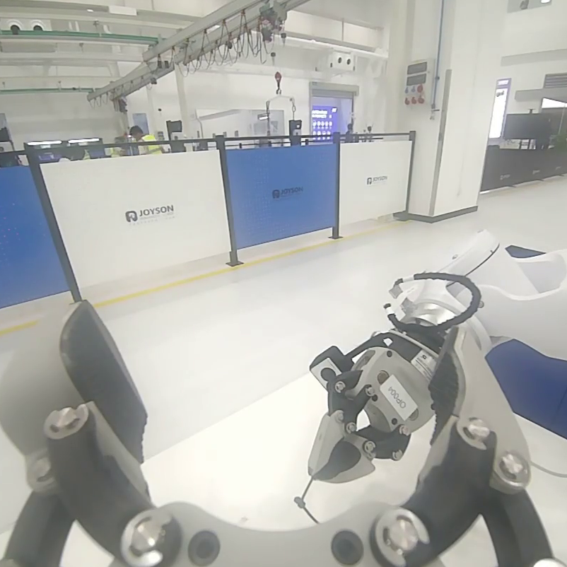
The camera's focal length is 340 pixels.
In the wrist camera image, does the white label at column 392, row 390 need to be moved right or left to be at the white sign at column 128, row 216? left
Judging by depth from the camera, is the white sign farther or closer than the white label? farther
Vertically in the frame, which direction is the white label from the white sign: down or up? down
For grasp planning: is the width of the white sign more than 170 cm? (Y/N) N
